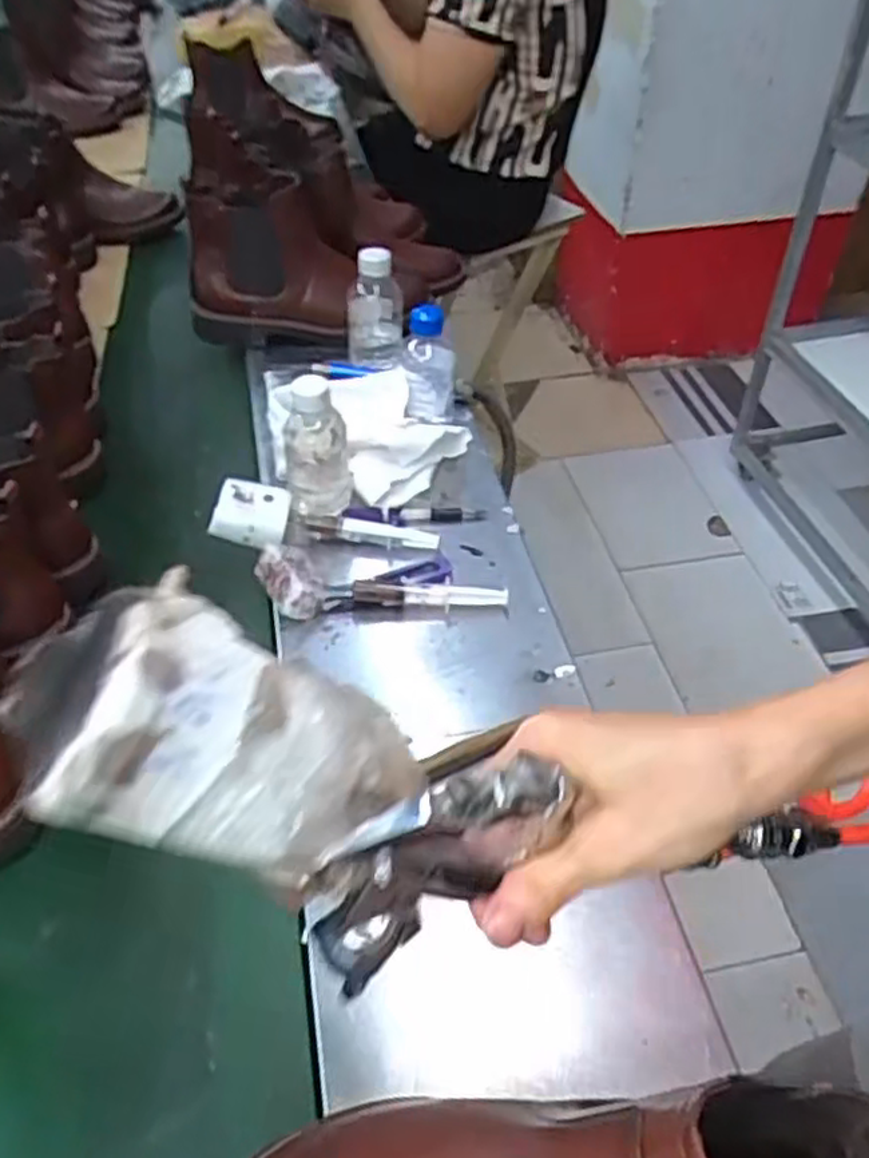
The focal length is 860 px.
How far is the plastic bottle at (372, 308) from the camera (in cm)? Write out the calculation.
Endpoints: (375, 246), (375, 367)
Actual size ≈ 13.2 cm
Size in pixels = 367 - 246 = 121 px
Distance from the camera = focal length * actual size / size in pixels = 860 * 13.2 / 121 = 93.8 cm
